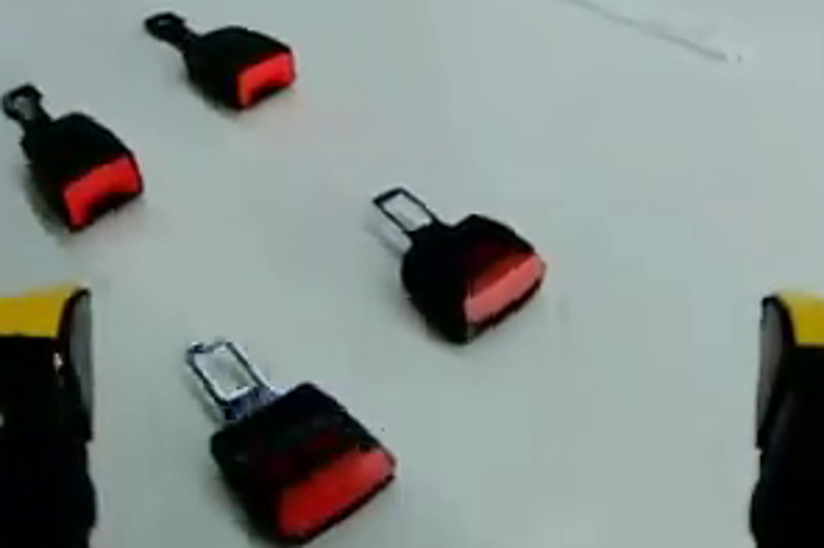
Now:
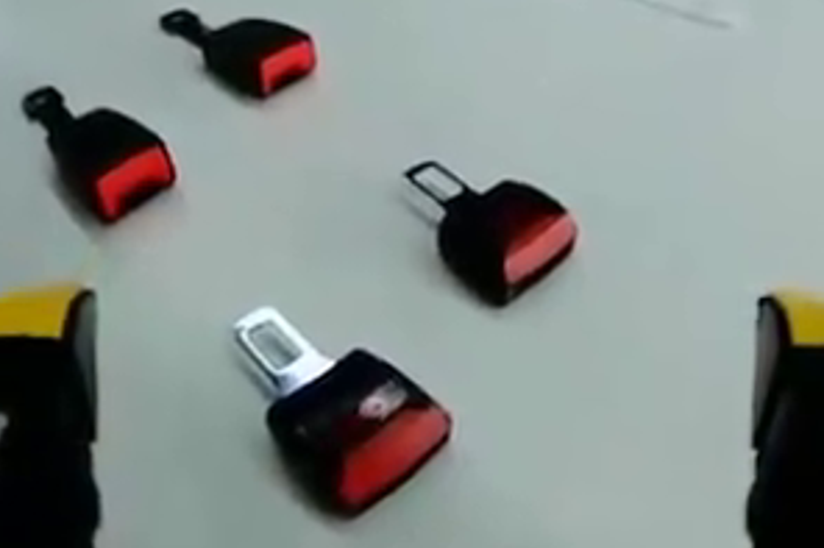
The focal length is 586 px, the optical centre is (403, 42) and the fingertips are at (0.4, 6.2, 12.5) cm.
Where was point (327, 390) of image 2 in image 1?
[271, 423]
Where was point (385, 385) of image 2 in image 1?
[331, 422]
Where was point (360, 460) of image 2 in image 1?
[300, 495]
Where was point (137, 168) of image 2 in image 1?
[104, 177]
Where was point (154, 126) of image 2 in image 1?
[123, 135]
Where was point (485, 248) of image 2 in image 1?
[448, 285]
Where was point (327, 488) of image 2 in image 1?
[267, 519]
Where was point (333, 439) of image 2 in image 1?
[275, 472]
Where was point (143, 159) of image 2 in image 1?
[110, 169]
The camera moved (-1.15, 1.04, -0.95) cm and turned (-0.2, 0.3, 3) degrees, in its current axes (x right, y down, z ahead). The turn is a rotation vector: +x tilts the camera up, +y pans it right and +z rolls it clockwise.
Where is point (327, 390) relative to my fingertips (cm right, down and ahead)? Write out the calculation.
In image 1: (271, 423)
Lens distortion: too large to triangulate
Depth ≈ 16.6 cm
Right of the camera ≈ -2.5 cm
Down from the camera ≈ 11.4 cm
From the fingertips = (right, down, depth) − fingertips = (-2.5, 11.4, 16.6) − (0.4, 6.2, 12.5) = (-2.9, 5.2, 4.1) cm
Between the fingers? no
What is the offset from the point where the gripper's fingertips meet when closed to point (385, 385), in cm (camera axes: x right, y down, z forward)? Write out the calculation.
In image 1: (331, 422)
Lens distortion: too large to triangulate
Depth ≈ 16.7 cm
Right of the camera ≈ -0.6 cm
Down from the camera ≈ 11.2 cm
From the fingertips = (right, down, depth) − fingertips = (-0.6, 11.2, 16.7) − (0.4, 6.2, 12.5) = (-1.0, 5.0, 4.2) cm
Between the fingers? no
